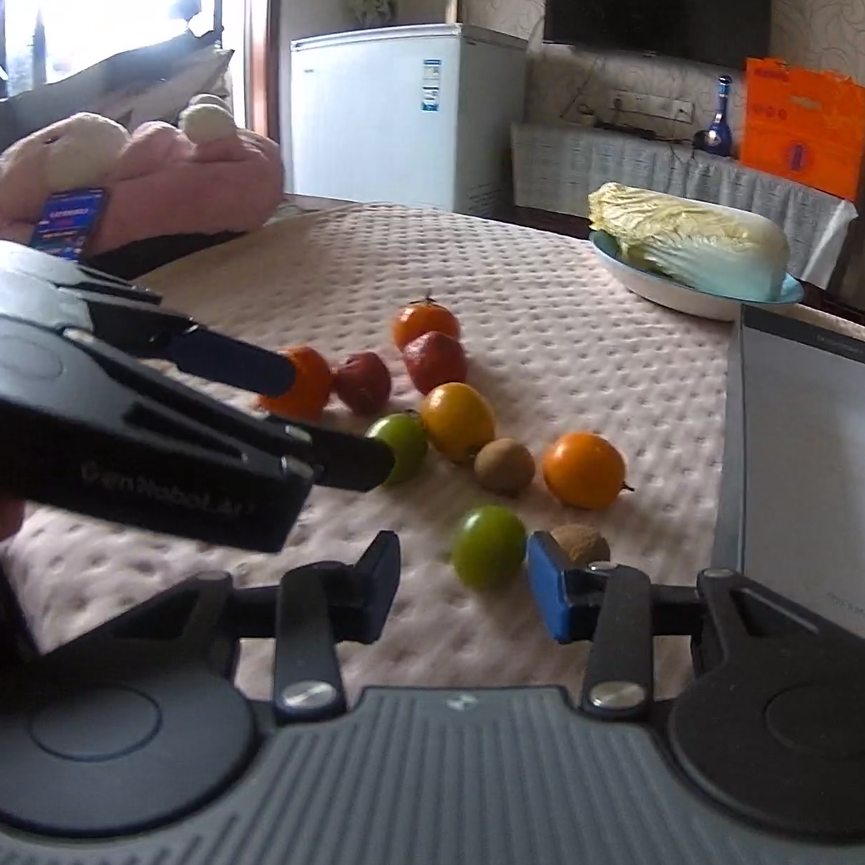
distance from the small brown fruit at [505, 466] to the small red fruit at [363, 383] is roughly 9 cm
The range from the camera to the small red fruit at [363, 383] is 26 cm.
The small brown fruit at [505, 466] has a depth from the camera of 22 cm.
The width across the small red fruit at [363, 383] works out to 3 cm.
